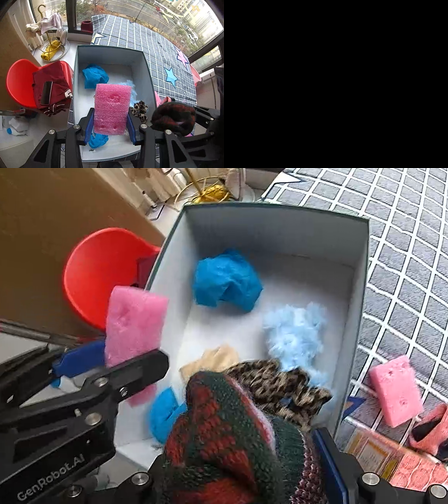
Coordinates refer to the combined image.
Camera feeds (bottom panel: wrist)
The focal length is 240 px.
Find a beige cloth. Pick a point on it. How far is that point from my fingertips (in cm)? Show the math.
Where the fingertips would meet: at (259, 436), depth ≈ 12.9 cm
Beige cloth: at (216, 358), depth ≈ 24.8 cm
Ahead = object depth − fingertip depth = 24.8 − 12.9 = 11.9 cm
Right of the fingertips ≈ -4.4 cm
Down from the fingertips ≈ -4.8 cm
Straight-line distance = √(ahead² + right² + down²) = √(11.9² + (-4.4)² + (-4.8)²) = 13.6 cm
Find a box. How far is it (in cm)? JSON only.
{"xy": [362, 279], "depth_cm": 17.7}
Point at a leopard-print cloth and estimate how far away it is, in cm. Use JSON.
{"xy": [285, 388], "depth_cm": 18.8}
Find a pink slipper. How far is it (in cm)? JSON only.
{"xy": [441, 432], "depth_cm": 18.5}
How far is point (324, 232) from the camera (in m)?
0.22
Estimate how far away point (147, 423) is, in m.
0.26
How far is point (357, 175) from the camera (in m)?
0.27
